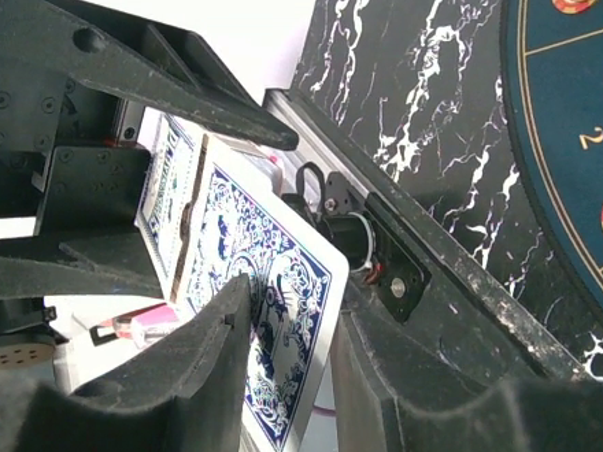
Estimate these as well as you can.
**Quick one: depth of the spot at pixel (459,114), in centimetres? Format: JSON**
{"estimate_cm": 47.5}

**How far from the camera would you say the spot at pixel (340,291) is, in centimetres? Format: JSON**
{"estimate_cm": 11.4}

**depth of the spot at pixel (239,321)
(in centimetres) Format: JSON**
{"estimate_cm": 11.5}

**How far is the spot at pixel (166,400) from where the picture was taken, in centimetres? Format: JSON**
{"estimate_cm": 6.4}

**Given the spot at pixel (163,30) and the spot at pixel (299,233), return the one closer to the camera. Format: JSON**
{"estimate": "spot at pixel (299,233)"}

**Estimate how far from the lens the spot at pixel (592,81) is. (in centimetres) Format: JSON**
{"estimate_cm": 36.1}

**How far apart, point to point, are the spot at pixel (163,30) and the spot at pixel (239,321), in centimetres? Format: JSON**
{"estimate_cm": 15.4}

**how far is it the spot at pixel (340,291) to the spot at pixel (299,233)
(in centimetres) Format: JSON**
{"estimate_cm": 2.1}

